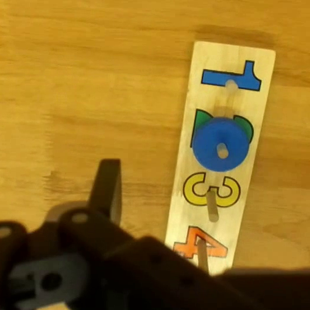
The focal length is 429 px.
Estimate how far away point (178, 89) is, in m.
0.29
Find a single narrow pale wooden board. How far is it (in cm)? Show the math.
Pixel: (230, 217)
Edge pixels: (178, 149), (253, 164)
Apparent size = √((253 - 178)² + (164 - 149)²) = 76 px
Physical size ≈ 5.4 cm
Distance from the camera = focal length · physical size / apparent size = 429 · 5.4 / 76 = 30.5 cm
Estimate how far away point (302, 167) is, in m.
0.31
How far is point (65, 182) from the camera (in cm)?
31.6
